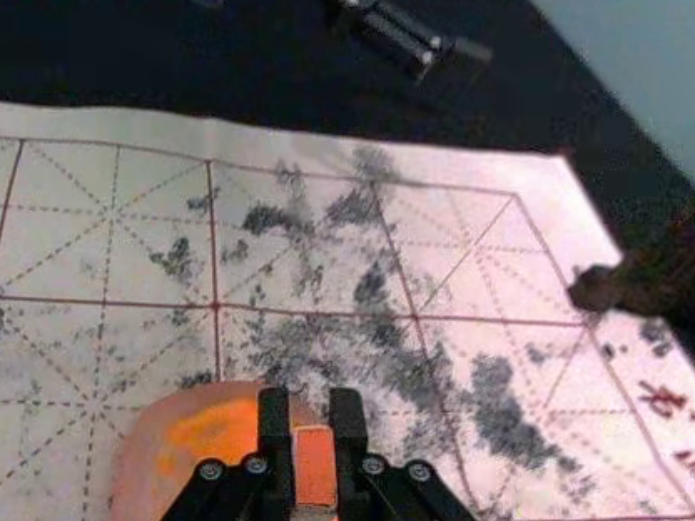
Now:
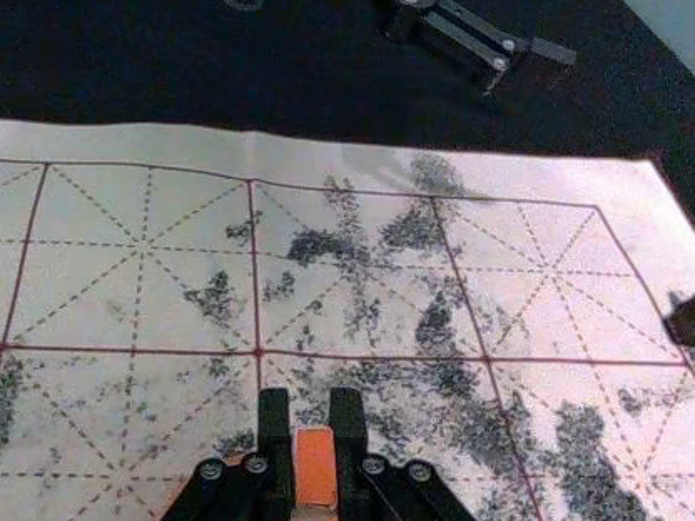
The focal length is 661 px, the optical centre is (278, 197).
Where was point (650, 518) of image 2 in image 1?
[547, 444]
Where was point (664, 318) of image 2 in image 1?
[567, 287]
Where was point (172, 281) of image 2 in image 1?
[139, 244]
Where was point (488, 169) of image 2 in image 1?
[422, 159]
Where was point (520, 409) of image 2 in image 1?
[442, 358]
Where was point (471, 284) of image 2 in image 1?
[403, 255]
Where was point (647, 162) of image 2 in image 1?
[559, 158]
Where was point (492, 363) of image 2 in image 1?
[419, 320]
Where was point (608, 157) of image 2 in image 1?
[526, 152]
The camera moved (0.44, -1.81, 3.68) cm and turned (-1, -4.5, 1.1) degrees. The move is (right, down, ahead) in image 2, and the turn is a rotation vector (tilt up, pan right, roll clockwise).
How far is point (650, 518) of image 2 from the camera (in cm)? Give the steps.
Same point in image 1: (547, 444)
Lens distortion: small
Corrected for the turn = (547, 444) rotated by (1, 4.5, -1.1) degrees = (612, 434)
Disparity in y = 434 - 518 = -84 px
Pixels from centre = 434 - 197 = 237 px
Depth = (focal length · move down - pixels from centre · move ahead) / disparity = (661 · (-1.81) - 237 · 3.68) / (-84) = (-1196.41 - 872.16) / (-84) = -2068.57 / (-84) = 24.6 cm
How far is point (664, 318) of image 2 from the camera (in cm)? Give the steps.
Same point in image 1: (567, 287)
Lens distortion: small
Corrected for the turn = (567, 287) rotated by (1, 4.5, -1.1) degrees = (632, 272)
Disparity in y = 272 - 318 = -46 px
Pixels from centre = 272 - 197 = 75 px
Depth = (focal length · move down - pixels from centre · move ahead) / disparity = (661 · (-1.81) - 75 · 3.68) / (-46) = (-1196.41 - 276) / (-46) = -1472.41 / (-46) = 32.0 cm
